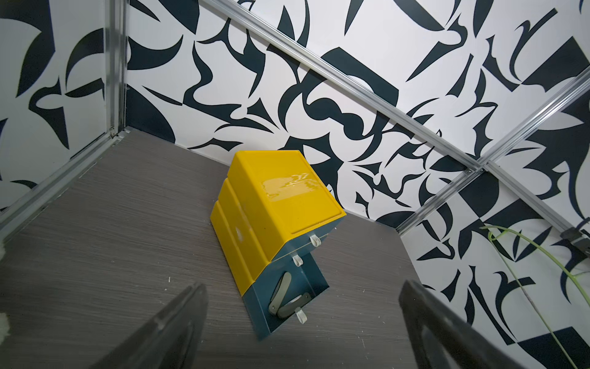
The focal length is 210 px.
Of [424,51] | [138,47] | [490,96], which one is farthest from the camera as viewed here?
[490,96]

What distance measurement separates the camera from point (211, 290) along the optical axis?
1.425 feet

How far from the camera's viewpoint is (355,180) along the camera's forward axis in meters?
0.840

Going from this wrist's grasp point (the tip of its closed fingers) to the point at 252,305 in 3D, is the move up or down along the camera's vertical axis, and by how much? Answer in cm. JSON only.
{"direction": "down", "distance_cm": 19.5}

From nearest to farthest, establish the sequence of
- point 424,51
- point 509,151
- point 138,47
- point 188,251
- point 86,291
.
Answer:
point 86,291 < point 188,251 < point 138,47 < point 424,51 < point 509,151

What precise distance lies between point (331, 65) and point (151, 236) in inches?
23.43

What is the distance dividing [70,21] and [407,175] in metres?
1.024

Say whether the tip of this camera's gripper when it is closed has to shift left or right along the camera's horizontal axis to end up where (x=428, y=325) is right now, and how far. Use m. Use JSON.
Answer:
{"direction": "right", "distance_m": 0.047}

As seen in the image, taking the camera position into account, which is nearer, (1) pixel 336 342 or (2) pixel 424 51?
(1) pixel 336 342

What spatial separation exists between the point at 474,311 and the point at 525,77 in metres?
0.725

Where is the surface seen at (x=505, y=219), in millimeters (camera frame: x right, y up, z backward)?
(699, -133, -700)

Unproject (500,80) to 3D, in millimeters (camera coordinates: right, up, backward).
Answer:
(618, 281, -637)

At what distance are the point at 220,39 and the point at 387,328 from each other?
86.8 cm

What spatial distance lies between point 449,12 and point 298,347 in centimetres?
83.4

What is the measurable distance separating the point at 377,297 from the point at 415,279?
26.7 cm

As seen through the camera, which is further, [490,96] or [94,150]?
[490,96]

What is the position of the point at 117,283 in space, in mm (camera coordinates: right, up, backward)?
(-327, -177, -368)

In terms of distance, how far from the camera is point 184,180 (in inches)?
23.03

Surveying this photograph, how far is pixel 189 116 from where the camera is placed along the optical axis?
24.91 inches

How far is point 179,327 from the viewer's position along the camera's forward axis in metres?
0.077

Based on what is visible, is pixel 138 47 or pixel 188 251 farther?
pixel 138 47

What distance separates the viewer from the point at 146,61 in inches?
21.33

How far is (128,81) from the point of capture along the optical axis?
56.6 centimetres

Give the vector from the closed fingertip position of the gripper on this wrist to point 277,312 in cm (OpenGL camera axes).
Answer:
(-5.1, -23.3, -36.8)

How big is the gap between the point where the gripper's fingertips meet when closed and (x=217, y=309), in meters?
0.414

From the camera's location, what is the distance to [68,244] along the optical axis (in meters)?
0.371

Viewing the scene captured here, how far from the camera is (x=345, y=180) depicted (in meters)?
0.835
